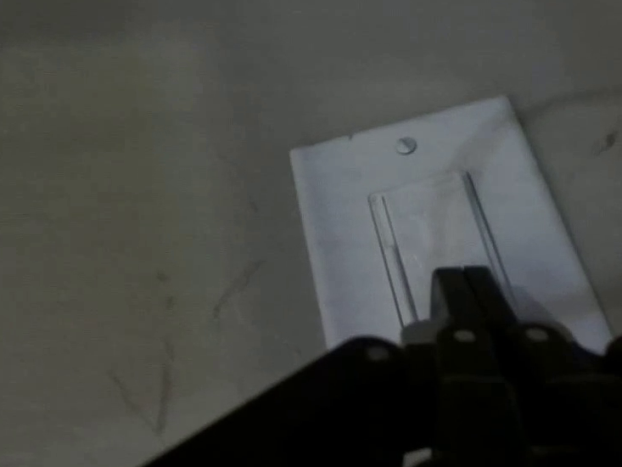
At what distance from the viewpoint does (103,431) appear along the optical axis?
19.2cm

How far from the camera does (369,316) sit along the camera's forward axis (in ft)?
0.62

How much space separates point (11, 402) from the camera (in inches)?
7.96

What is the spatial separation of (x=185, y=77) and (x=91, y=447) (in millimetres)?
140

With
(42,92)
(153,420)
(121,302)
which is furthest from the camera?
(42,92)

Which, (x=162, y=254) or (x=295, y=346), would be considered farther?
(x=162, y=254)

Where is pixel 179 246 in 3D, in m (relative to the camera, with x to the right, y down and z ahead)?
(-0.044, 0.005, 0.216)

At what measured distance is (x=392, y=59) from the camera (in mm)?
235

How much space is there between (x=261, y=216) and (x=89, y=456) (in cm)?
9.1

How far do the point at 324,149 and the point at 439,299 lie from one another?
0.288 ft

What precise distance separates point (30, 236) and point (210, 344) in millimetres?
82

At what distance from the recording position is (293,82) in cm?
24.0

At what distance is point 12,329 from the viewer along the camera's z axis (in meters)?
0.21

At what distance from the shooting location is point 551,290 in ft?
0.59

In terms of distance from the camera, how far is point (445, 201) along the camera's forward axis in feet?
0.66

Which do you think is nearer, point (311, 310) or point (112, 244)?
point (311, 310)

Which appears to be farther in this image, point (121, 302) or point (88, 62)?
point (88, 62)

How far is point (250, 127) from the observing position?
0.23 meters

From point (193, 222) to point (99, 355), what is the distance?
0.05 m

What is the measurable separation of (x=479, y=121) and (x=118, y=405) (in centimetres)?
15.0

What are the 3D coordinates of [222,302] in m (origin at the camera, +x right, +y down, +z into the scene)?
(-0.028, 0.023, 0.203)

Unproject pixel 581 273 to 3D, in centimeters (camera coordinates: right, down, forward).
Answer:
(8.2, 1.2, 18.2)

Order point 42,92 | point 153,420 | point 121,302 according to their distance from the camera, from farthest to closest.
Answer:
point 42,92 > point 121,302 > point 153,420
